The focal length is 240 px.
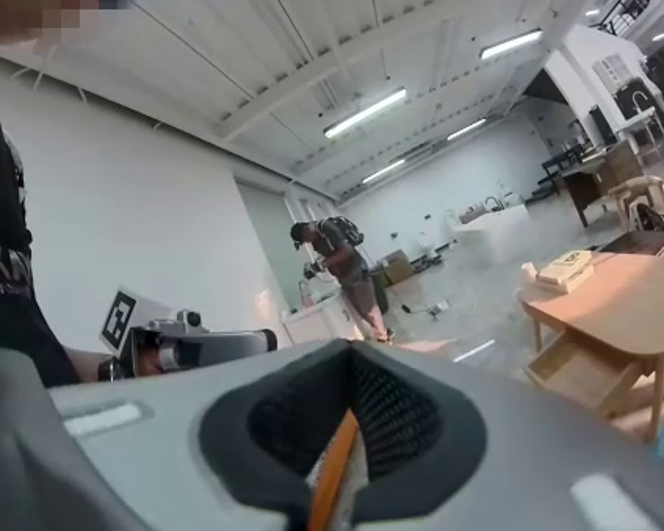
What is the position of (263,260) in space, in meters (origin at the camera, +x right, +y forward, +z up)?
(-0.705, 2.430, 0.038)

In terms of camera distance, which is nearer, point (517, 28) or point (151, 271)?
point (151, 271)

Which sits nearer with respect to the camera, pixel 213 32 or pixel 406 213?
pixel 213 32

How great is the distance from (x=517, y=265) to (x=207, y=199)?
11.494 ft

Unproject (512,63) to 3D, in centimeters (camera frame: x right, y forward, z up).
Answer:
(344.3, 271.1, 371.6)

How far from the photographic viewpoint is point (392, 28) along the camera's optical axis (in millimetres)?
1520

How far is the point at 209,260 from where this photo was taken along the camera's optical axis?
5.784 ft

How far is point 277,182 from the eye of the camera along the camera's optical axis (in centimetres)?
358.6

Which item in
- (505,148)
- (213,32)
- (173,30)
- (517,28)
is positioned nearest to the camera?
(173,30)

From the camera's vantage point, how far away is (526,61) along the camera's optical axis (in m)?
2.72

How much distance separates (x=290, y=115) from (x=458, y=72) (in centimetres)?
290.0

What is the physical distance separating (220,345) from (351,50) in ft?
8.41

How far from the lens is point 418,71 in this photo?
2.46 m

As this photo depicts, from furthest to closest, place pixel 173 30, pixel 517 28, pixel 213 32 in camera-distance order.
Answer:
1. pixel 517 28
2. pixel 213 32
3. pixel 173 30

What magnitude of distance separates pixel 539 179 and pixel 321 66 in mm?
5566

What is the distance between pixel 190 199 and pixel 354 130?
9.707 ft

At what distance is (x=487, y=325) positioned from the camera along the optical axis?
178.1 cm

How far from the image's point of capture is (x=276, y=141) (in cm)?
295.8

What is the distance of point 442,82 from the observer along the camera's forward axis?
114.74 inches

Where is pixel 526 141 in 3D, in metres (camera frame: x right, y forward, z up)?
(4.692, 4.077, 2.808)

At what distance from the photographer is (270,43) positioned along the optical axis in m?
1.42

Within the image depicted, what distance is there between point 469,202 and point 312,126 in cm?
387.8

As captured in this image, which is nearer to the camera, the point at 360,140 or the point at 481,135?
the point at 360,140
